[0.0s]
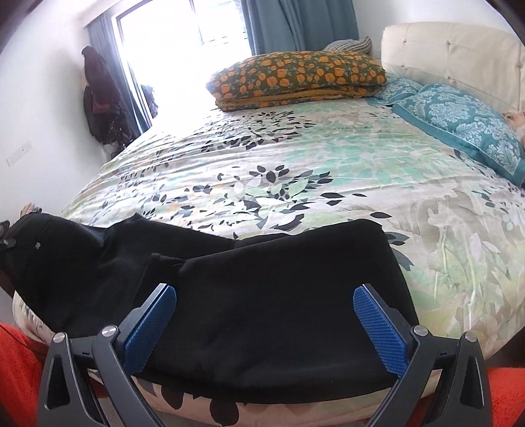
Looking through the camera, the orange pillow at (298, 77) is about 34.9 inches away.
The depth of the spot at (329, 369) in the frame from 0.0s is 5.0 inches.
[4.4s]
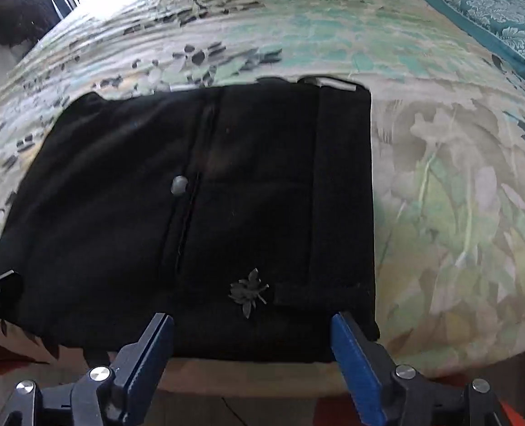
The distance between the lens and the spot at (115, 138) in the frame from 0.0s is 79.4 inches.
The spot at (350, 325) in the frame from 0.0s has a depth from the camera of 6.0 inches.
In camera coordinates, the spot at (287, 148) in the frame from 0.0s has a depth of 21.3 inches.
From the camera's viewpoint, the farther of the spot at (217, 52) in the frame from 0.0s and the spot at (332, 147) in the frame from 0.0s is the spot at (217, 52) in the frame from 0.0s.
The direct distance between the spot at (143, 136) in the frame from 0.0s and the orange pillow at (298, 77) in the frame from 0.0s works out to 39.7 inches.
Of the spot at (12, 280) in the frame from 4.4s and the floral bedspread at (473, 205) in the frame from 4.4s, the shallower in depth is the spot at (12, 280) in the frame from 4.4s.
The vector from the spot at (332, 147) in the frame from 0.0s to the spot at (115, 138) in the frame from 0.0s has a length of 103.0 inches.
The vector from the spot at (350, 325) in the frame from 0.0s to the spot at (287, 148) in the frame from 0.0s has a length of 18.6 inches.
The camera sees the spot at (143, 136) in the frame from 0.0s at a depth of 45.9 inches.
